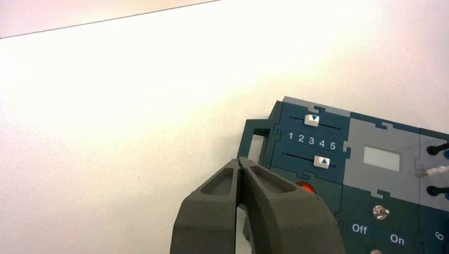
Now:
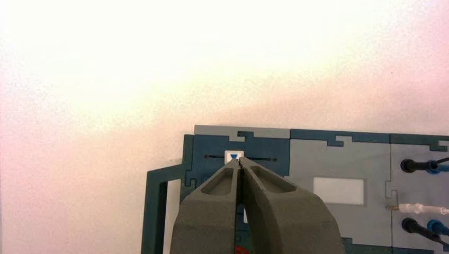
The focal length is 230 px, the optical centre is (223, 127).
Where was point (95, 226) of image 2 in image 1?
[69, 243]
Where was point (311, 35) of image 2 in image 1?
[242, 73]
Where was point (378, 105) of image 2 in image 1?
hidden
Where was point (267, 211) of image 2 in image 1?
on the gripper
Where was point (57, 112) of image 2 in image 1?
[40, 147]
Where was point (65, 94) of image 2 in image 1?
[47, 131]
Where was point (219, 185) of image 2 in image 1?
on the gripper
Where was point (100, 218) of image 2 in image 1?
[74, 234]
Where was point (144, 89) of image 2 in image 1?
[115, 122]
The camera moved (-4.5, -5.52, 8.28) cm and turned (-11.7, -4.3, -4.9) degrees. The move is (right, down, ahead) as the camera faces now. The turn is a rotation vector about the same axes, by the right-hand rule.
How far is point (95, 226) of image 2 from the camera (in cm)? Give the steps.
Match in image 1: (69, 243)
Lens distortion: small
Without the rotation = (69, 243) rotated by (11.7, 4.3, 4.9) degrees = (96, 174)
Shift in y = 174 - 226 = -52 px
Pixels from centre = 174 - 127 = 47 px
Depth = (focal length × move down - pixels from centre × move ahead) / shift = (230 × (-5.52) - 47 × 8.28) / (-52) = (-1269.6 - 389.16) / (-52) = -1658.76 / (-52) = 31.9 cm
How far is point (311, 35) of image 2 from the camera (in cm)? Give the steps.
Match in image 1: (242, 73)
Lens distortion: small
Without the rotation = (242, 73) rotated by (11.7, 4.3, 4.9) degrees = (269, 22)
Shift in x = 269 - 311 = -42 px
Pixels from centre = 269 - 223 = 46 px
Depth = (focal length × move right - pixels from centre × move ahead) / shift = (230 × (-4.5) - 46 × 8.28) / (-42) = (-1035 - 380.88) / (-42) = -1415.88 / (-42) = 33.7 cm
